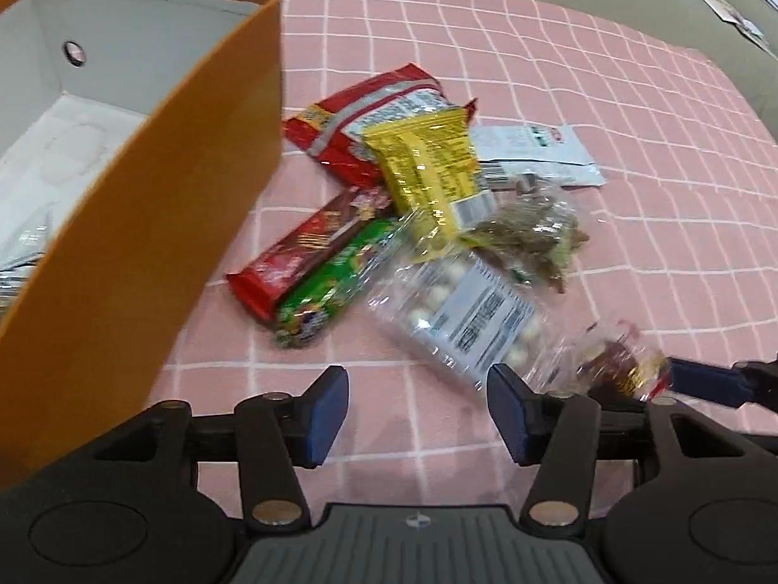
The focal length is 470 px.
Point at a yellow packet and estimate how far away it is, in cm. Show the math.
Pixel: (426, 155)
Edge pixels: (411, 117), (452, 239)
Apparent size = √((452 - 411)² + (239 - 117)²) = 129 px
True size ≈ 7.7 cm
Distance = focal length × true size / apparent size = 470 × 7.7 / 129 = 28.1 cm
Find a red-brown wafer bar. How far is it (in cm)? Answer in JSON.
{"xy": [321, 236], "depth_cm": 24.6}
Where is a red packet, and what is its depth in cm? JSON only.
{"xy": [328, 127], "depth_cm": 28.7}
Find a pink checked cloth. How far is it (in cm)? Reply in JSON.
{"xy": [707, 230], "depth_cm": 33.5}
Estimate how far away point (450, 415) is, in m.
0.225
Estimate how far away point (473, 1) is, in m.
0.451
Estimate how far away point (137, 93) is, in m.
0.268
